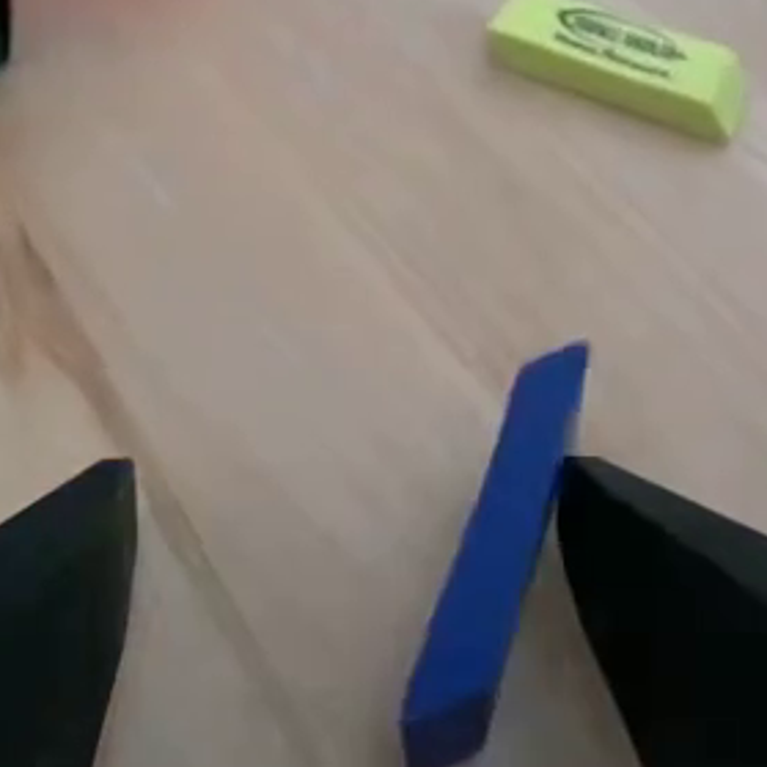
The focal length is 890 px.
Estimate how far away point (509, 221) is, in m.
0.15
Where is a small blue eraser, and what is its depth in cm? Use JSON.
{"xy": [460, 666], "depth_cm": 8.7}
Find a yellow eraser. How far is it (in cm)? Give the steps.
Pixel: (669, 75)
Opposite edges: (494, 19), (742, 101)
Size in pixels = √((742 − 494)² + (101 − 19)²) = 261 px
True size ≈ 4.8 cm
Distance from the camera = focal length × true size / size in pixels = 890 × 4.8 / 261 = 16.4 cm
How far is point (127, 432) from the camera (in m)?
0.12
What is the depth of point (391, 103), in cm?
16.5
